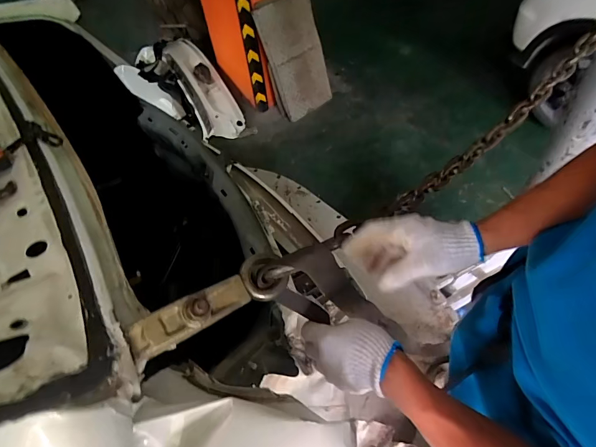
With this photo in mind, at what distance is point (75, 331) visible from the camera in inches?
14.10

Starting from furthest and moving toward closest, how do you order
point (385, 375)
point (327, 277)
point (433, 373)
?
1. point (433, 373)
2. point (327, 277)
3. point (385, 375)

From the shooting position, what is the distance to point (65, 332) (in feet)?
1.164

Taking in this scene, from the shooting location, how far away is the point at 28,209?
0.466 m

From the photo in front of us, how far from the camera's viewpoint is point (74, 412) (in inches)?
11.36

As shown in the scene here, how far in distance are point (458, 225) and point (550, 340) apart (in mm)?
164

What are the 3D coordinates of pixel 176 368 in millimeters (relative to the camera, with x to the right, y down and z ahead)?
(-140, 168, 423)

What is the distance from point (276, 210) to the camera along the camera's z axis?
119.6 cm

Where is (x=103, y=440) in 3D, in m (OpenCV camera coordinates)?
(-0.158, 0.176, 0.298)

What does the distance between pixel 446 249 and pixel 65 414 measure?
402mm

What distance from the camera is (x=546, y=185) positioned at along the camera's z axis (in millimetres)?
437

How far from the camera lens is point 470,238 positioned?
0.434 meters

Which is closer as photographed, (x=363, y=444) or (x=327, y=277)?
(x=363, y=444)

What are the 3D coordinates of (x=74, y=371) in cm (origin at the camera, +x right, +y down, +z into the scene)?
(-20.0, 13.2, 32.8)

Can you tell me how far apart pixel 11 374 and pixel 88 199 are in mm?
253

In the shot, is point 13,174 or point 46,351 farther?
point 13,174

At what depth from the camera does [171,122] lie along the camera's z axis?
1.175 metres

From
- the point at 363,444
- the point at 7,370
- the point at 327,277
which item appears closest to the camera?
the point at 7,370

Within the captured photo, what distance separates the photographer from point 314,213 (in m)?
1.846

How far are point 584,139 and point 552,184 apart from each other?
0.937m

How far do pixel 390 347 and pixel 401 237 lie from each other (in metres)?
0.131

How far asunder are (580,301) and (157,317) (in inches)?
14.55

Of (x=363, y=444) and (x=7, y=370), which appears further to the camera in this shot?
(x=363, y=444)
